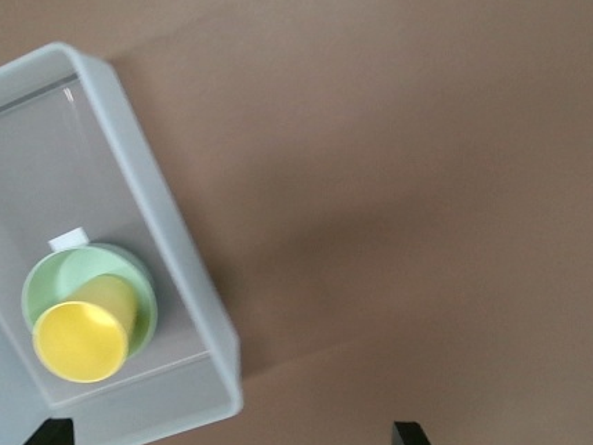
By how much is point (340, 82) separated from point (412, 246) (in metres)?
0.17

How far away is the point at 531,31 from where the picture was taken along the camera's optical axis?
1.536 feet

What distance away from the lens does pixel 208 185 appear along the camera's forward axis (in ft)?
1.64

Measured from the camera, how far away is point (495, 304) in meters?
0.55

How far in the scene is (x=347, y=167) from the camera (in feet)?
1.64

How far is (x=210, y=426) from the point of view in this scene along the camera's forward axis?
58.2 cm

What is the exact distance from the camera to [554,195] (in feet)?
1.68

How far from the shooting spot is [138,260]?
521mm

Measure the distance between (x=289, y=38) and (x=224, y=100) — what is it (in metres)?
0.08

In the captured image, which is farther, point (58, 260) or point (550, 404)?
point (550, 404)

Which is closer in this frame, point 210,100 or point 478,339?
point 210,100

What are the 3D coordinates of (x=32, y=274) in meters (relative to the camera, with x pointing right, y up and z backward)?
(-0.249, -0.049, -0.492)

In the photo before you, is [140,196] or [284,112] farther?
[284,112]

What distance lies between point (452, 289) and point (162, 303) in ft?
0.95

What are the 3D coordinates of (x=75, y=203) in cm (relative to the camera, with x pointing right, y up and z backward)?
(-21.2, 1.8, -50.2)

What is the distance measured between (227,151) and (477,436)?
41.1 centimetres

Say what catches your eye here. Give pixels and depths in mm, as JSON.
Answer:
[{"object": "cup", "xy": [82, 330], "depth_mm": 448}, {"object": "bowl", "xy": [134, 285], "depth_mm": 517}]

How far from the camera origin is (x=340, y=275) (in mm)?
531
